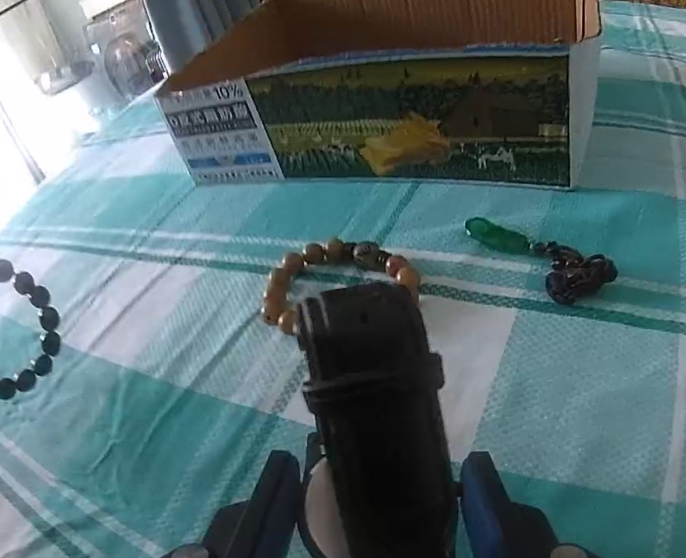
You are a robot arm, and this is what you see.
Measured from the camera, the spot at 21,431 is twenty-three centimetres away.
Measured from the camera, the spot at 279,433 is nineteen centimetres away.
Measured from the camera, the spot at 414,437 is ten centimetres away.
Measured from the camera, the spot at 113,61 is two hundred twenty-eight centimetres away.
